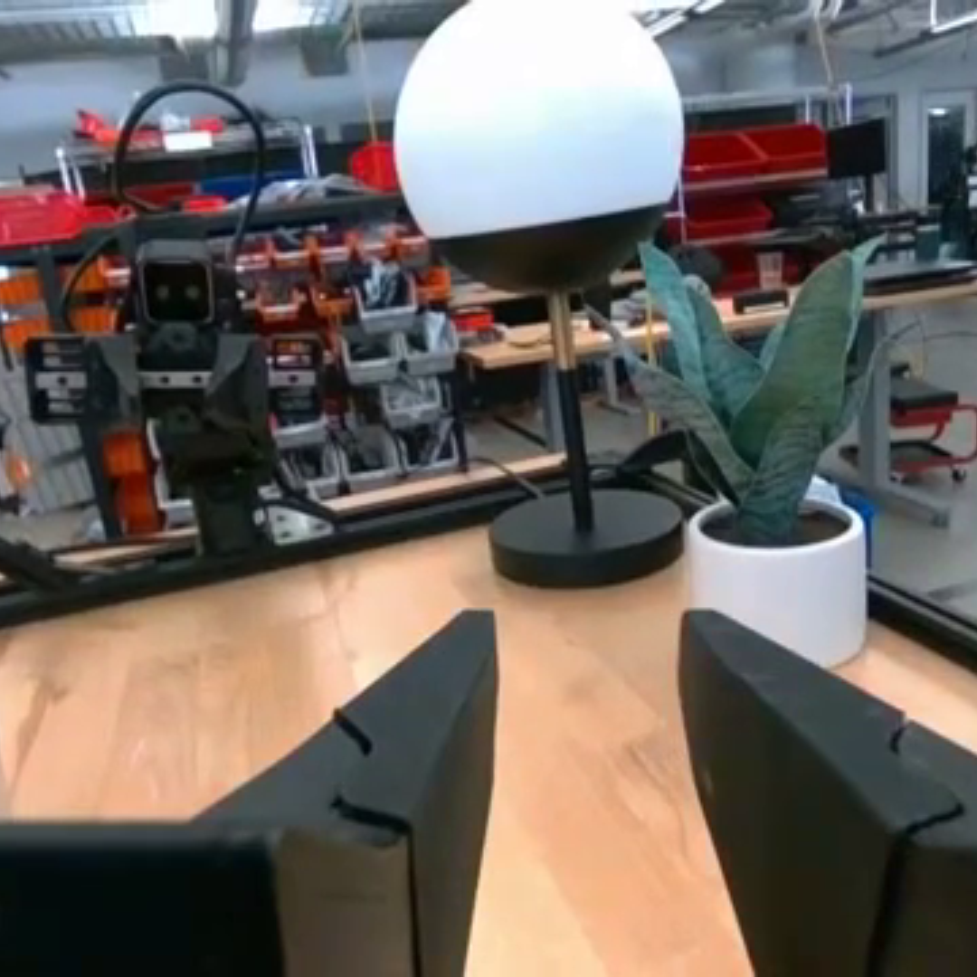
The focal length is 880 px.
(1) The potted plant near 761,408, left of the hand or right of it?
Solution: right
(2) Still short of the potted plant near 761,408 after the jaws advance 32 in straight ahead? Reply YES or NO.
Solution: NO.
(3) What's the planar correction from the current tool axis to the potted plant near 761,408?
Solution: 4.8 in to the right; 2.4 in down.
